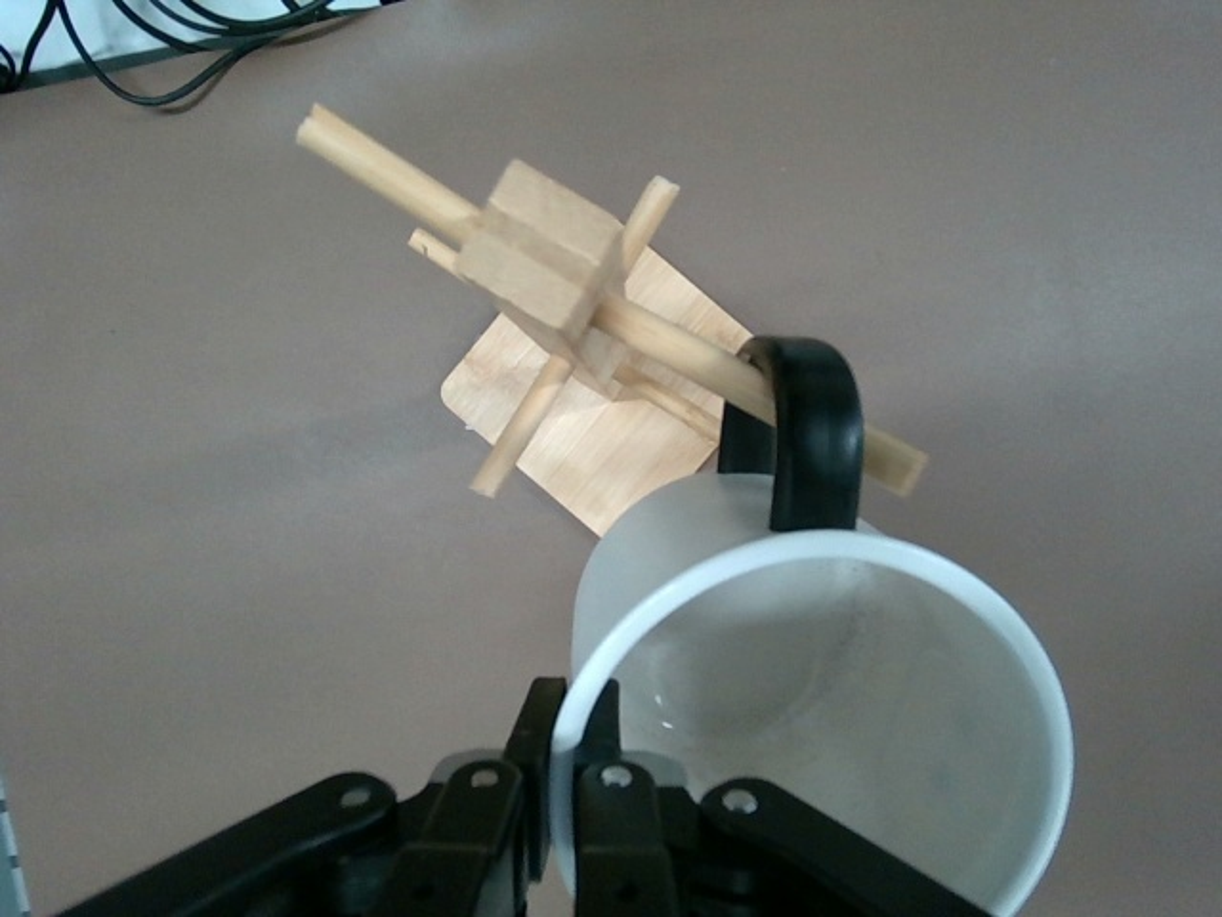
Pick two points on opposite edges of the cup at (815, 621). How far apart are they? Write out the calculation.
True span ≈ 9.0 cm
Endpoints: (574, 606), (1034, 635)
Span in pixels = √((1034 - 574)² + (635 - 606)²) = 461 px
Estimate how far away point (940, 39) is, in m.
0.469
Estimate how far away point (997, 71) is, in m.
0.469
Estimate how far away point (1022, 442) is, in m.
0.475
